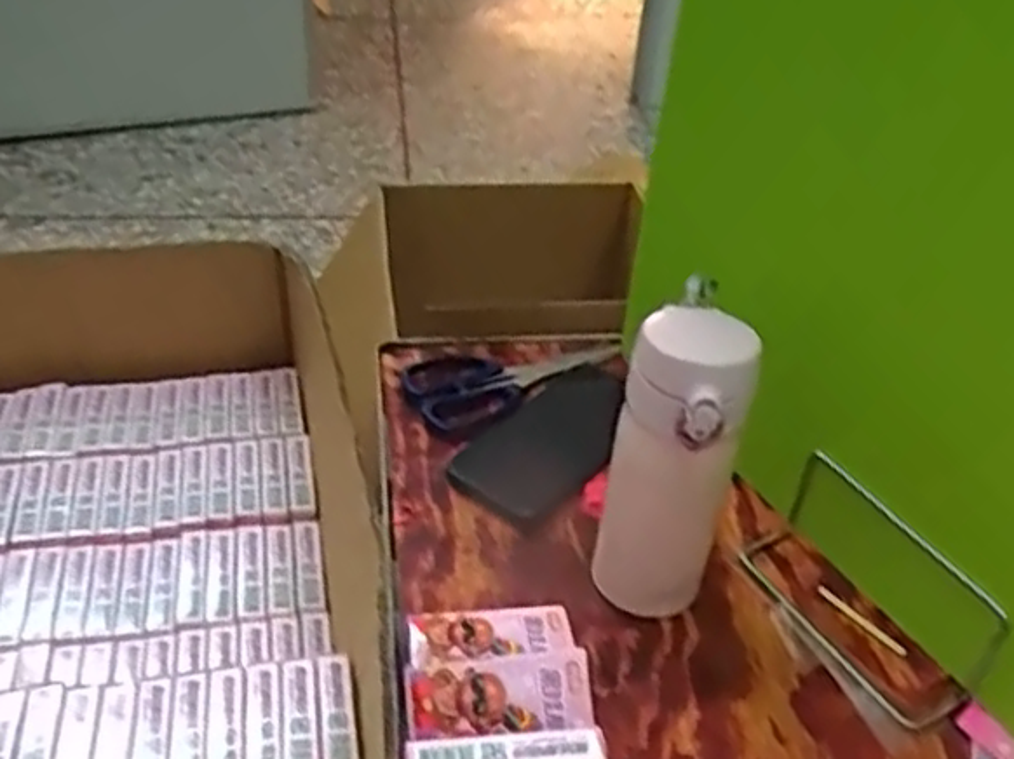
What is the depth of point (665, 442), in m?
0.55
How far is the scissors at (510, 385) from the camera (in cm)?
79.1
